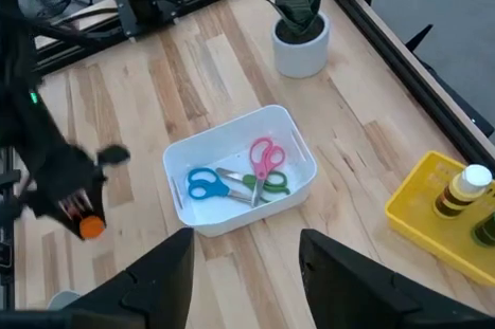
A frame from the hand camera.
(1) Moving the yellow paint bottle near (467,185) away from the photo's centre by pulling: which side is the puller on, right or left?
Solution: Right
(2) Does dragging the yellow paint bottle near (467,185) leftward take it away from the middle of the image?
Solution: No
